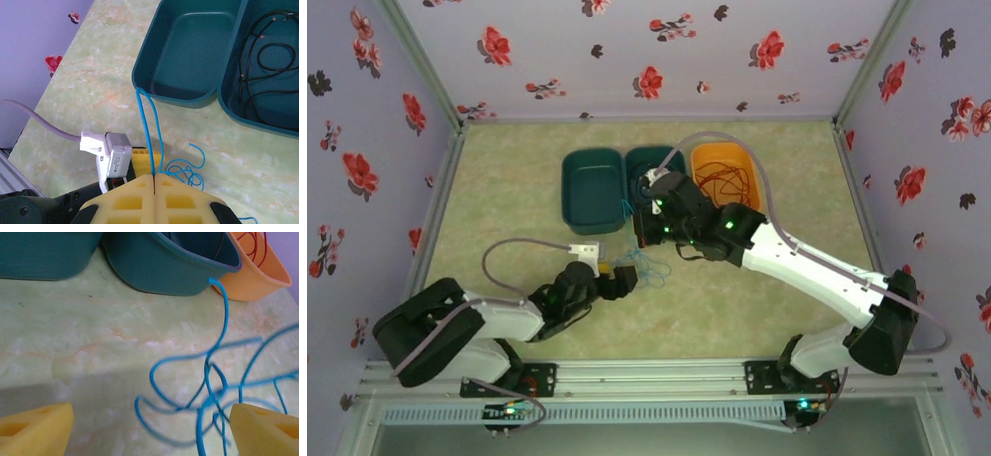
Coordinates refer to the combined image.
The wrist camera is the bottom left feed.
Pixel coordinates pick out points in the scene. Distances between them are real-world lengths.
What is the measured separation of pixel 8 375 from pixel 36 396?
2.0cm

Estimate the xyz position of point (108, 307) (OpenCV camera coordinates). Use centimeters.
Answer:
(-3.7, -3.3, 16.8)

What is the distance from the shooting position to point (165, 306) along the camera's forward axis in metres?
0.21

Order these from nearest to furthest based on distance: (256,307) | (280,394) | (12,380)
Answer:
1. (12,380)
2. (280,394)
3. (256,307)

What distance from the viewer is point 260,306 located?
37.3 cm

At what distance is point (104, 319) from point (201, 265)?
9.9 centimetres

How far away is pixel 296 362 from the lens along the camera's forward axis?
34.5 centimetres

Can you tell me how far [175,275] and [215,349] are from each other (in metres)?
0.10

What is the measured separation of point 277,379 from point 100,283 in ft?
0.91

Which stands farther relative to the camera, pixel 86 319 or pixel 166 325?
pixel 166 325

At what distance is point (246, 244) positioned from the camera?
0.38 meters

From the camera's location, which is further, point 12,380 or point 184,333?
point 184,333

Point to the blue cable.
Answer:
[212,390]

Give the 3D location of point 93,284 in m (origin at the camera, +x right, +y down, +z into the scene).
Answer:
(-0.052, -0.055, 0.170)

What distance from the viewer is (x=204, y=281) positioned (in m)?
0.20

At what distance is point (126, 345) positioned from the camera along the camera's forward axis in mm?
160

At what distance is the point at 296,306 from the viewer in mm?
527

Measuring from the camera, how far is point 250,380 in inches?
9.34
